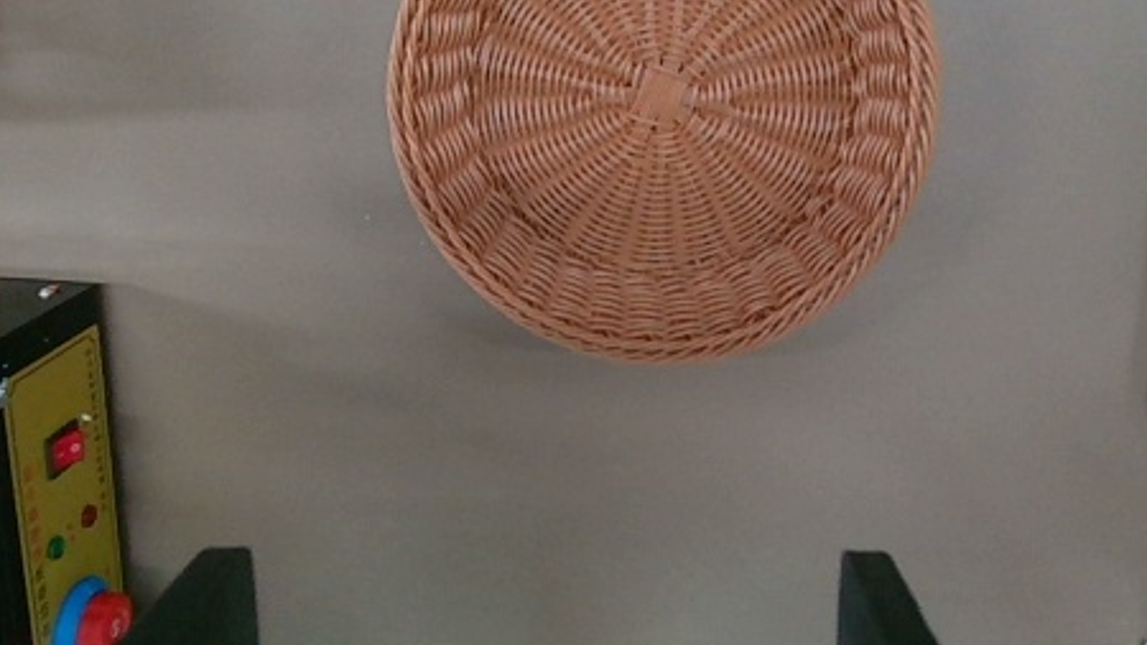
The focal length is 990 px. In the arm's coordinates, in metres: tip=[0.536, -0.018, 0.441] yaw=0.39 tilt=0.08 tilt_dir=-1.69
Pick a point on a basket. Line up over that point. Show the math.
Basket: pixel (663, 62)
Going straight down, the gripper lands at: (630, 168)
Offset right in the picture ≈ 0.020 m
Offset up in the picture ≈ 0.061 m
Picture right, in the arm's axes = (cos(yaw), sin(yaw)) = (cos(0.39), sin(0.39)) = (0.925, 0.380)
Picture up, in the arm's axes = (-sin(yaw), cos(yaw)) = (-0.380, 0.925)
Move = offset right · picture right + offset up · picture up = 0.020 · (0.925, 0.380) + 0.061 · (-0.380, 0.925) = (-0.005, 0.064) m
Target = tip + move = (0.536, -0.018) + (-0.005, 0.064) = (0.531, 0.046) m
Distance to move = √((-0.005)² + 0.064²) = 0.064 m
Lined up before moving (within 0.02 m)? 0.064 ≥ 0.02, so no
